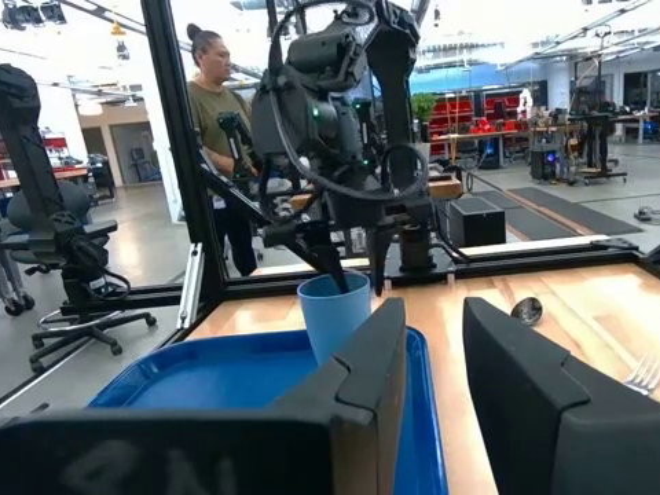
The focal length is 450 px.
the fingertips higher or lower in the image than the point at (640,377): higher
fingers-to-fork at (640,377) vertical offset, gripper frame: 212 mm down
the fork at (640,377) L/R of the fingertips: right
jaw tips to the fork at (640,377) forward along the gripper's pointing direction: 260 mm
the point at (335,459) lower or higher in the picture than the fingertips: lower
